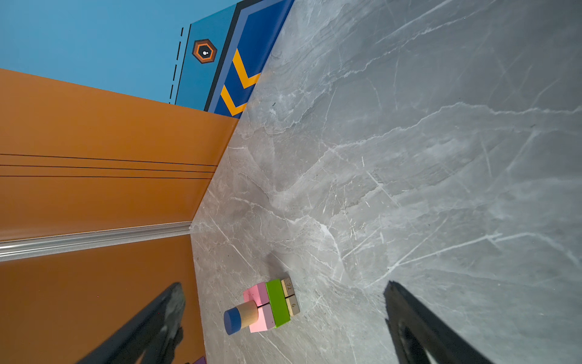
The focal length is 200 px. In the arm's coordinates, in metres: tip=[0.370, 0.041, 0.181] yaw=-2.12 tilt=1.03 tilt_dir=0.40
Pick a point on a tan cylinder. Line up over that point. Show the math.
Tan cylinder: at (249, 312)
Where the gripper would land: (423, 239)
Offset right in the image ≈ -0.212 m
Offset up in the image ≈ -0.132 m
Image right, in the arm's axes = (cos(yaw), sin(yaw)) = (cos(-2.12), sin(-2.12)) = (-0.522, -0.853)
Image up, in the arm's axes = (-sin(yaw), cos(yaw)) = (0.853, -0.522)
Move = offset right × image right + offset up × image up = -0.212 × (-0.522, -0.853) + (-0.132) × (0.853, -0.522) = (-0.002, 0.250) m
Target = tip + move = (0.370, 0.041) + (-0.002, 0.250) = (0.368, 0.291) m
Length of the move = √((-0.002)² + 0.250²) = 0.250 m
Lined up already (within 0.02 m)? 0.250 ≥ 0.02, so no
